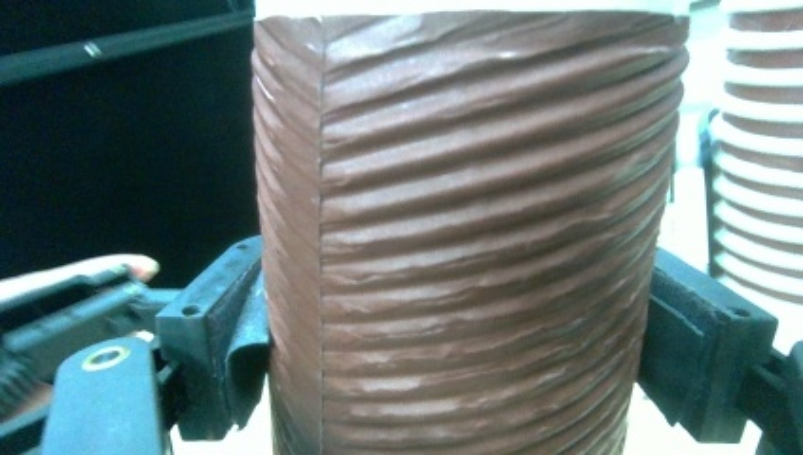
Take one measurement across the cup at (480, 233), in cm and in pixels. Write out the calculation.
Real size ≈ 5.9 cm
Edge pixels: (262, 233), (658, 233)
Size in the image = 658 - 262 = 396 px
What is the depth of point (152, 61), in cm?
106.0
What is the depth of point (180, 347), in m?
0.063
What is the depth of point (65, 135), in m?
0.971
